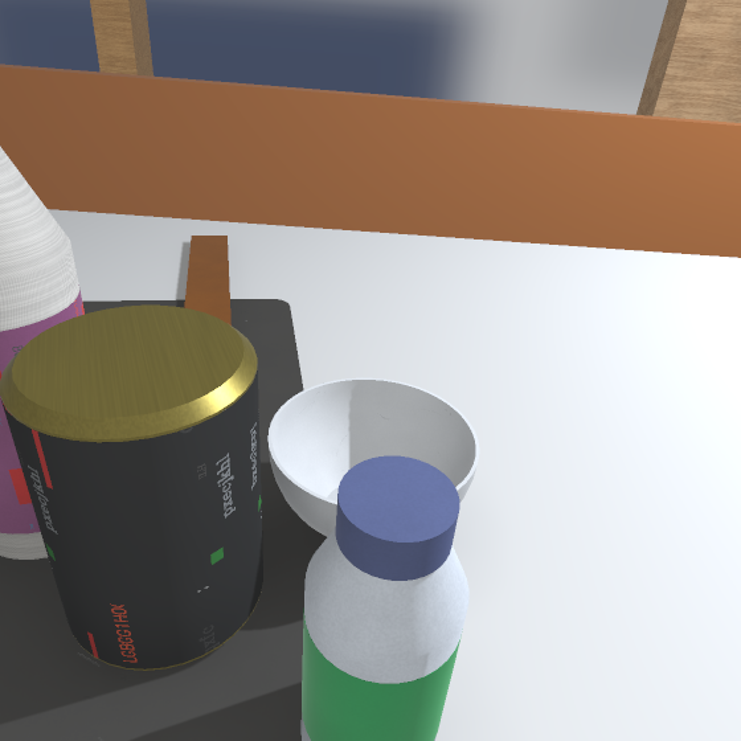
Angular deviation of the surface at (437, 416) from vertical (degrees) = 9
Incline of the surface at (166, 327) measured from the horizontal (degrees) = 0
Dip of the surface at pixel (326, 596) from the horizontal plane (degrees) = 66
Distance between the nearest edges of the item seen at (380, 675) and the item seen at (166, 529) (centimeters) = 3.5
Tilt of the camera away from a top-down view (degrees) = 58
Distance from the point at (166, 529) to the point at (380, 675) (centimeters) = 7.4
